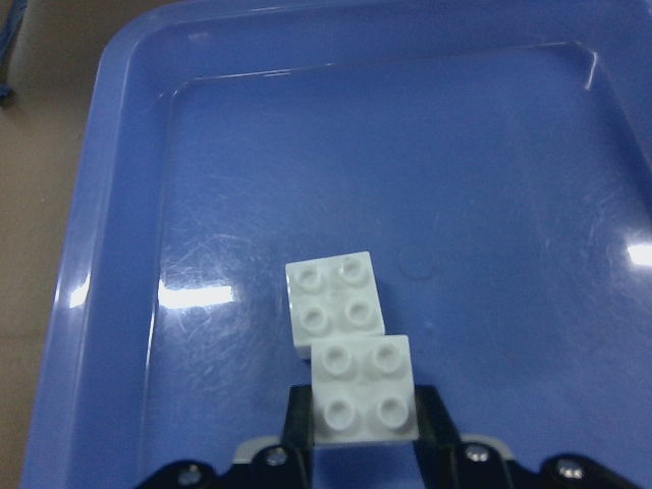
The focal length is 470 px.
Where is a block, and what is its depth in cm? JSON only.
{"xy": [331, 290], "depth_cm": 17.0}
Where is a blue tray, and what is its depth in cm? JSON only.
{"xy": [465, 142], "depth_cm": 22.1}
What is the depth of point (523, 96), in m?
0.231
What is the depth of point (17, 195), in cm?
22.5
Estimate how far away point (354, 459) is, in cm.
16.3
